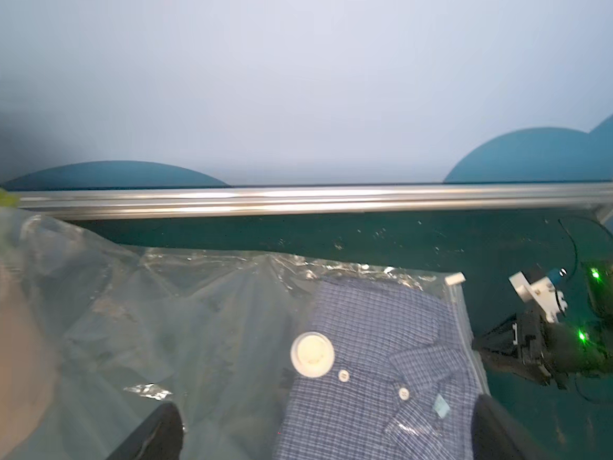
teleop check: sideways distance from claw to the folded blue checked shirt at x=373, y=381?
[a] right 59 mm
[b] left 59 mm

a

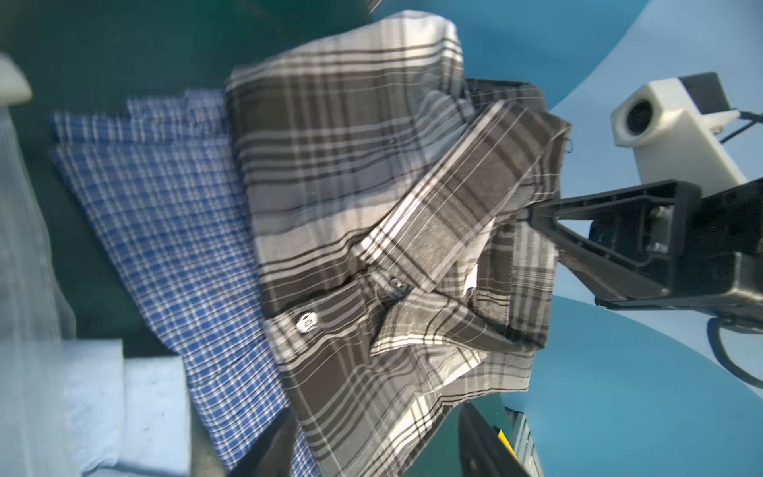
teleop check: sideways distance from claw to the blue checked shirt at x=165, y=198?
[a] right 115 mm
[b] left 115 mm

b

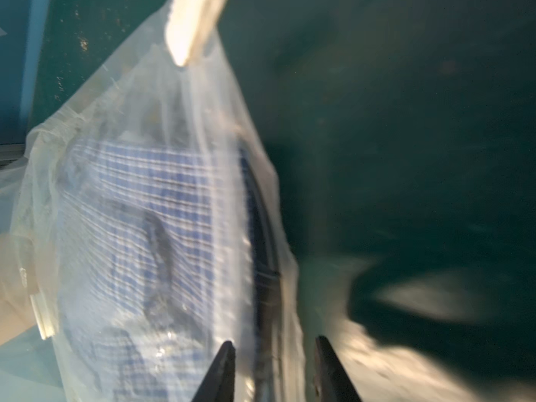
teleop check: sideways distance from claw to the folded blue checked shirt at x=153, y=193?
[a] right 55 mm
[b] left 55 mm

b

